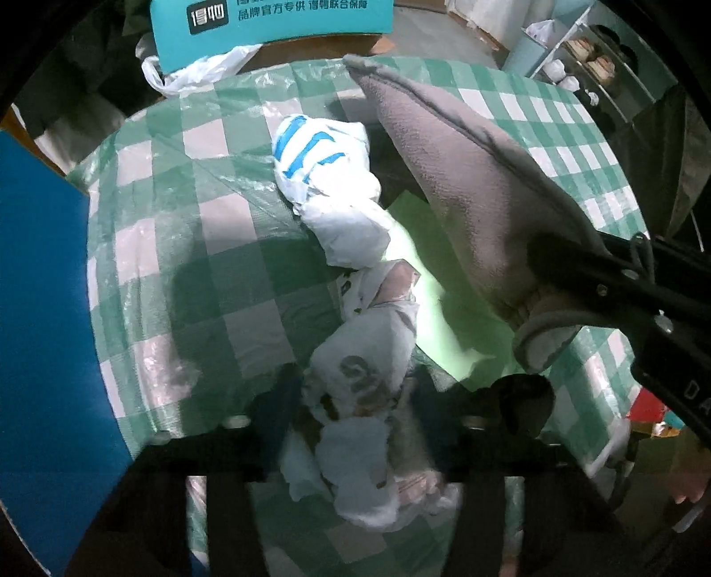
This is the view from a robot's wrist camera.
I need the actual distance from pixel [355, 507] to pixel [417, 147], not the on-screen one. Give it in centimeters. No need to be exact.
Approx. 15 cm.
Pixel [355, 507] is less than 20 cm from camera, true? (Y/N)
Y.
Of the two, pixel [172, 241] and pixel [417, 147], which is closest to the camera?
Pixel [417, 147].
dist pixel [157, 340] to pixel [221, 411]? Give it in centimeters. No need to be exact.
Approx. 5 cm.
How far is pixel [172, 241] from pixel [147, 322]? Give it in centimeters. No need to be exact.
Approx. 5 cm.
